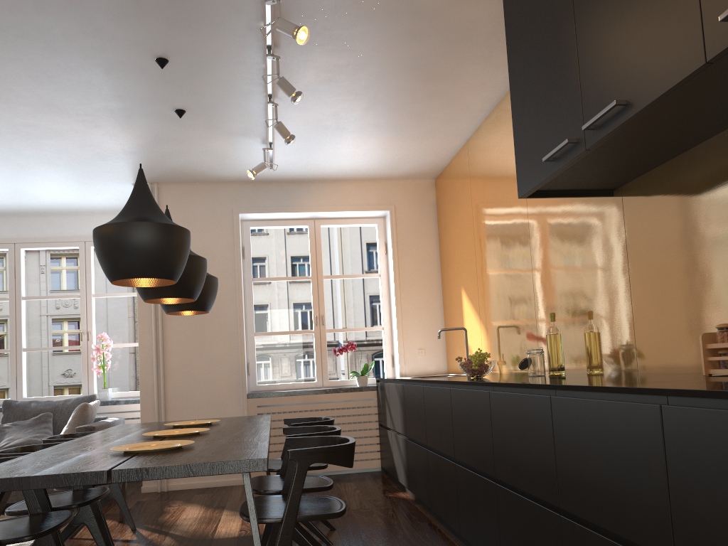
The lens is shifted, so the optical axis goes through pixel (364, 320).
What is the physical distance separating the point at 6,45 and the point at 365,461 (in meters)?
4.20

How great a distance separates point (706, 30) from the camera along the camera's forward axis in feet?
5.43

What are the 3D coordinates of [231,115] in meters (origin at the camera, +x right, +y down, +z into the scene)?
(-0.92, -1.43, 4.38)

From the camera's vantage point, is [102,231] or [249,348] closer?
[102,231]

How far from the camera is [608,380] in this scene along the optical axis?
85.8 inches

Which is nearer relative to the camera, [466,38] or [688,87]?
[688,87]

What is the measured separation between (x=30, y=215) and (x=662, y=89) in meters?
6.40

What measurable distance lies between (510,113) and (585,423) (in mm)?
2867

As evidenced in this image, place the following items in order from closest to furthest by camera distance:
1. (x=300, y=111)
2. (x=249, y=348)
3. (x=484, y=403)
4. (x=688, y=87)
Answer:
(x=688, y=87) → (x=484, y=403) → (x=300, y=111) → (x=249, y=348)

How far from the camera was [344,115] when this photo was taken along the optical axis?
449 cm

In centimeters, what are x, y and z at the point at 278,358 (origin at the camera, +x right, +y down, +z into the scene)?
(-765, 343, 5613)

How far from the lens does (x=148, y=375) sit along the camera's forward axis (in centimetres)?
565

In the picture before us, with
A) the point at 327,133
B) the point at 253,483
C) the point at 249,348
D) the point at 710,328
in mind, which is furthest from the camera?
the point at 249,348

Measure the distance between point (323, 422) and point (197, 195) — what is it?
2936mm

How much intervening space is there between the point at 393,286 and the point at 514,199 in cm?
203

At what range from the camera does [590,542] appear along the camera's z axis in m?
1.93

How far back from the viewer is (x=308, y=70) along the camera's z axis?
12.5 feet

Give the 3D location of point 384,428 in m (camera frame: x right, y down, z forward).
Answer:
(0.19, 0.96, 5.61)

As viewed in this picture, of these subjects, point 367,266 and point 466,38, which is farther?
point 367,266

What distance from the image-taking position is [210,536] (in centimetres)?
389

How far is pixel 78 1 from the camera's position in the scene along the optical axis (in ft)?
9.78

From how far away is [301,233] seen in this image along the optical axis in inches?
2267

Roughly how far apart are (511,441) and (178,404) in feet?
12.7
